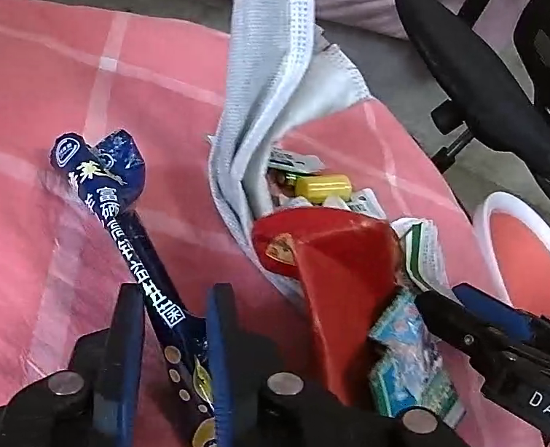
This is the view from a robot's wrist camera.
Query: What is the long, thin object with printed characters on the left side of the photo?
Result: A dark blue wrapper
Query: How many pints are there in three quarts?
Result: There are six pints in three quarts.
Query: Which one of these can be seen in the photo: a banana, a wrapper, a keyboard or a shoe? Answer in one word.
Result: Wrapper
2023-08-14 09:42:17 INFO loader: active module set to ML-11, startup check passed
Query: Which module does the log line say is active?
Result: ML-11
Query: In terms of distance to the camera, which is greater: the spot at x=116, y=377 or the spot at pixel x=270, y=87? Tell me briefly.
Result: The spot at pixel x=270, y=87.
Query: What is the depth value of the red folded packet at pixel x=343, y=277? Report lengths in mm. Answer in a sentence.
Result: I'd estimate 148 millimetres.
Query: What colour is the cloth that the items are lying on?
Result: Pinkish red with paler stripes
